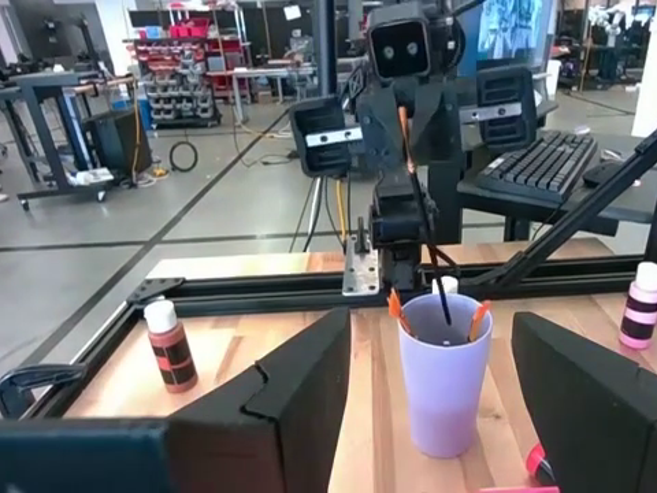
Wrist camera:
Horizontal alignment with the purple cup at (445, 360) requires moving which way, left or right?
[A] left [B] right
B
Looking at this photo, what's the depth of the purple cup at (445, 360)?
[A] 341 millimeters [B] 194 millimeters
A
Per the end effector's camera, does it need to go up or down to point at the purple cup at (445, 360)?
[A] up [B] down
B
